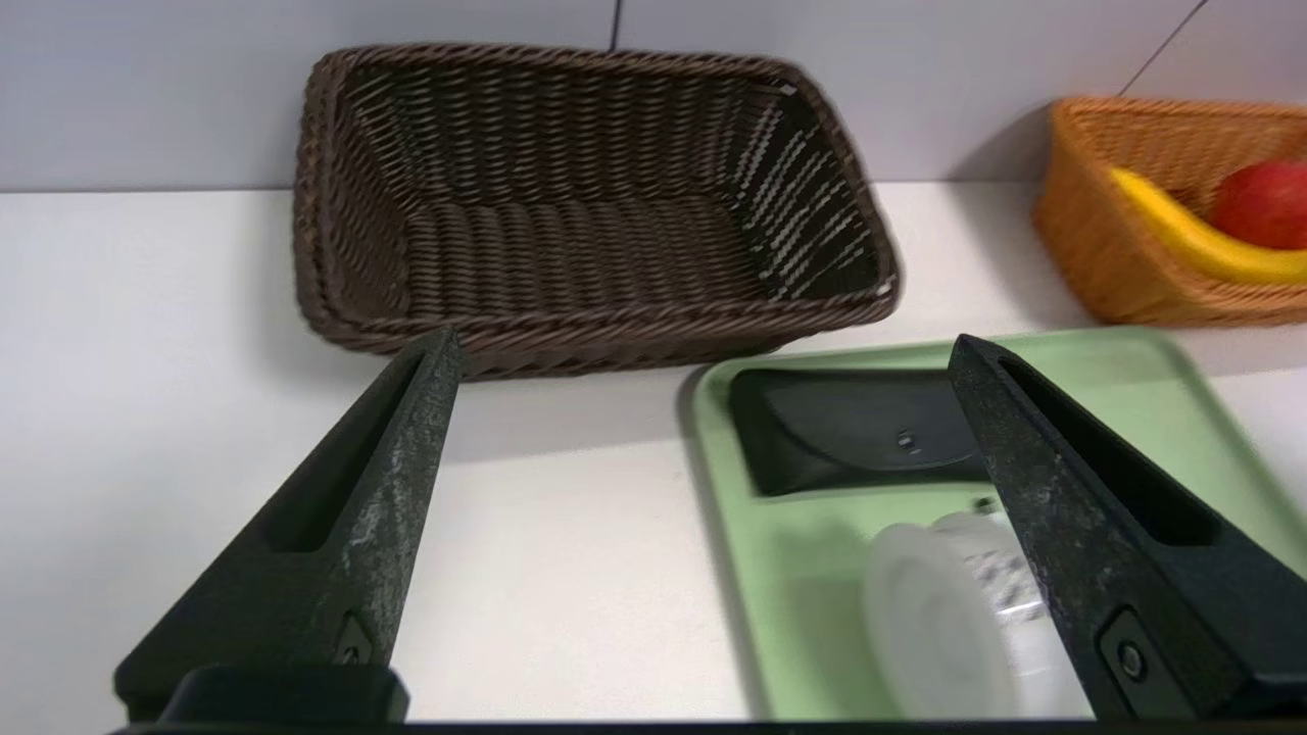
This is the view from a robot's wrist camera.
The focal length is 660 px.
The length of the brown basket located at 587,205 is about 30 cm.
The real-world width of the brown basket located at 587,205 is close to 19 cm.
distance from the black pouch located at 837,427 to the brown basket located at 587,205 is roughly 23 cm
